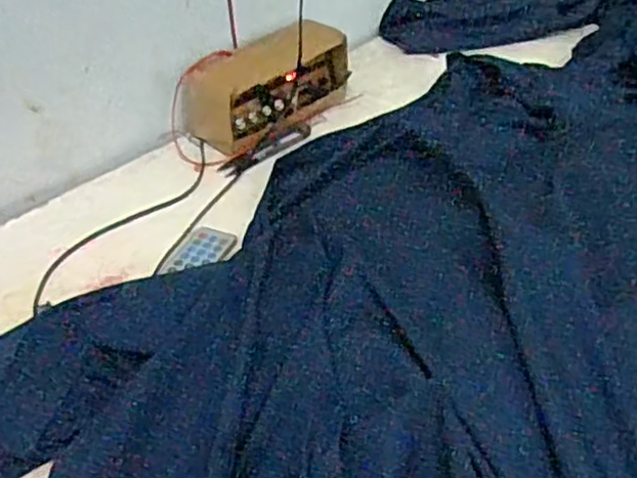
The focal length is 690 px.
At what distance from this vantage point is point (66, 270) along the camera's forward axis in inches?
23.47

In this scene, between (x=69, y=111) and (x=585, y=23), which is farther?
(x=585, y=23)

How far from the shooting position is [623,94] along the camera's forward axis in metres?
0.695

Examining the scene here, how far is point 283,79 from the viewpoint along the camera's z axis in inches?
29.37

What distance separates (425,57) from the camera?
0.880m

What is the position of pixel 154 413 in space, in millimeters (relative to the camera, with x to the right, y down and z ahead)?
(-105, 111, 442)

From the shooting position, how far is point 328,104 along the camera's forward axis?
30.83 inches

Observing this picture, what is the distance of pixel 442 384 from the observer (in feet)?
1.441

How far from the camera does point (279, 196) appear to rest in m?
0.633

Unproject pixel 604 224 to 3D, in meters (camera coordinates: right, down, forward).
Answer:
(0.213, -0.011, 0.515)

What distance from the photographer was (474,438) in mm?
418

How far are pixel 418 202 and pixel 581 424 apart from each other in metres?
0.226

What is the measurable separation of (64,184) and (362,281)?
1.164 feet

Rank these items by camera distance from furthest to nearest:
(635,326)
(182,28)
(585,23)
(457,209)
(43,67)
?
1. (585,23)
2. (182,28)
3. (43,67)
4. (457,209)
5. (635,326)

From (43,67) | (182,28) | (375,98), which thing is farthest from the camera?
(375,98)

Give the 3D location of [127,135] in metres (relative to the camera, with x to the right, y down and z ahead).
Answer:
(-0.196, -0.106, 0.714)

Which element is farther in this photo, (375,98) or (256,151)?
(375,98)

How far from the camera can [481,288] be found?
487 mm

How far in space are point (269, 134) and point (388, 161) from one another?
0.146 m

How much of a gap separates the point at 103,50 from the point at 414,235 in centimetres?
35.0

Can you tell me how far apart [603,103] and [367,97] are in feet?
0.851

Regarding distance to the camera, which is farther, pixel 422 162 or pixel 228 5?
pixel 228 5

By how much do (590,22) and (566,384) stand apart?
2.108 ft
